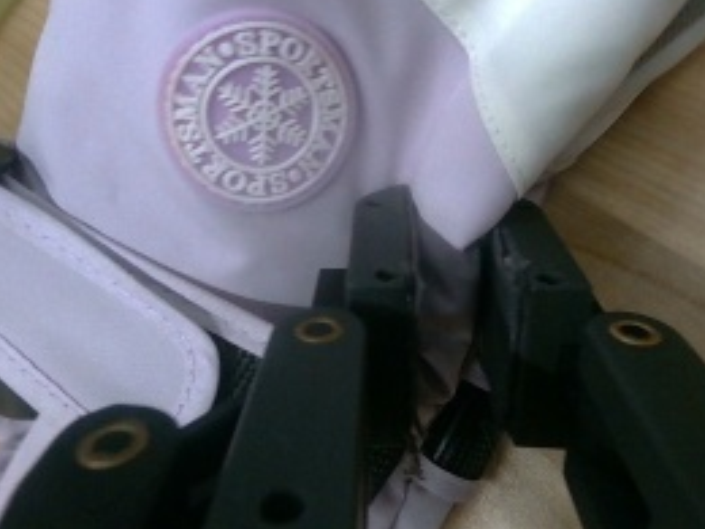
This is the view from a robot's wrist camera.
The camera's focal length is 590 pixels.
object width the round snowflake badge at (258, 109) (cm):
2.8
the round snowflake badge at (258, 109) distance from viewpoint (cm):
9.2
